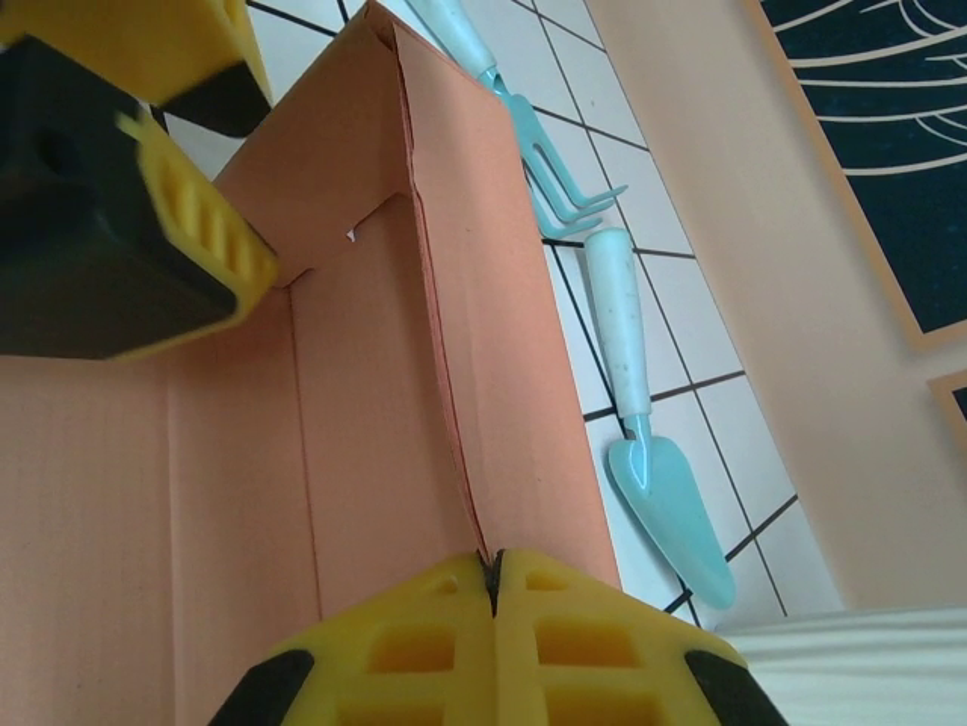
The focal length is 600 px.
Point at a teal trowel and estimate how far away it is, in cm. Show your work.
Location: (650, 468)
Endpoints: (585, 243), (691, 589)
Size in the image = sqrt((691 - 585)**2 + (589 - 243)**2) = 362 px
Actual size ~ 18.2 cm
Distance = focal length * actual size / size in the image = 600 * 18.2 / 362 = 30.2 cm
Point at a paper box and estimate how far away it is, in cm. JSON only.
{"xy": [206, 498], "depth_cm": 16.1}
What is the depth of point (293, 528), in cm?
17.1
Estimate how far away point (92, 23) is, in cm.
12.4
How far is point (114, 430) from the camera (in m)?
0.150
